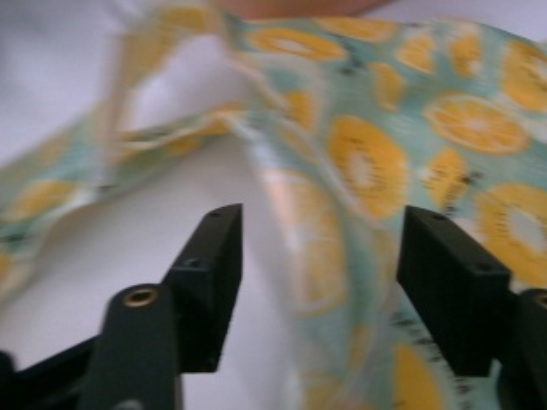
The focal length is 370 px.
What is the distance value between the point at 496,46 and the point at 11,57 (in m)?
0.307

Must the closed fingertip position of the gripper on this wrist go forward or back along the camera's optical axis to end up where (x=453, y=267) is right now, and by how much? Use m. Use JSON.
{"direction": "back", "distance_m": 0.035}

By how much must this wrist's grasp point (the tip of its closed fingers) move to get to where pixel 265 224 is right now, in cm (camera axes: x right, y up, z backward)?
(-1.6, -0.2, -5.7)

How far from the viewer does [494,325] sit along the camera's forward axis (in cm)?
7.2

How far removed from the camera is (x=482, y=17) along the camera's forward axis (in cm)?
24.6

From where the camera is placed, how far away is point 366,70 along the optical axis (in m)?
0.200

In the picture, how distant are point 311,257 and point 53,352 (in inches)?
4.37

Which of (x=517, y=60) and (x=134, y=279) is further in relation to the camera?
(x=517, y=60)

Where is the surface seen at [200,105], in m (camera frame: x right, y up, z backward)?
(-0.042, 0.058, -0.215)

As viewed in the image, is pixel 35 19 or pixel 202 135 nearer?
pixel 202 135

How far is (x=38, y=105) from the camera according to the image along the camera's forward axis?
0.742 feet

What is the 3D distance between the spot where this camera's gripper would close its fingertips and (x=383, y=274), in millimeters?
39

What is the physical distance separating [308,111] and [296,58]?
0.034 metres

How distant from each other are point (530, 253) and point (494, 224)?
0.059ft

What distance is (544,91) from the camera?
0.195 m

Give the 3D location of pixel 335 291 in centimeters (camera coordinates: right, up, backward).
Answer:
(1.8, -2.5, -10.8)

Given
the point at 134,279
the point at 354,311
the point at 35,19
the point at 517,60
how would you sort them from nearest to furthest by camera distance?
the point at 354,311
the point at 134,279
the point at 517,60
the point at 35,19

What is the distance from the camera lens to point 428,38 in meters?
0.209

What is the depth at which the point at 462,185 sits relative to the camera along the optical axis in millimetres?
172

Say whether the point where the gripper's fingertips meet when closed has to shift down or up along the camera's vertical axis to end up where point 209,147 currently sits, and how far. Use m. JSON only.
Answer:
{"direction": "up", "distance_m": 0.036}

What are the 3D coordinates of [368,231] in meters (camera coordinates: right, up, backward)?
(0.037, -0.010, -0.145)

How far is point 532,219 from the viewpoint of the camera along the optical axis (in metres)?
0.162

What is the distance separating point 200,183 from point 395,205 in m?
0.094

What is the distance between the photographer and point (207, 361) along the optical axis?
0.078 metres

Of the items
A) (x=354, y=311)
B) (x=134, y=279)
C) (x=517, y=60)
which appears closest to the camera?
(x=354, y=311)

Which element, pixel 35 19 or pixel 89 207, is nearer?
pixel 89 207

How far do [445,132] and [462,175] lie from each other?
2.7cm
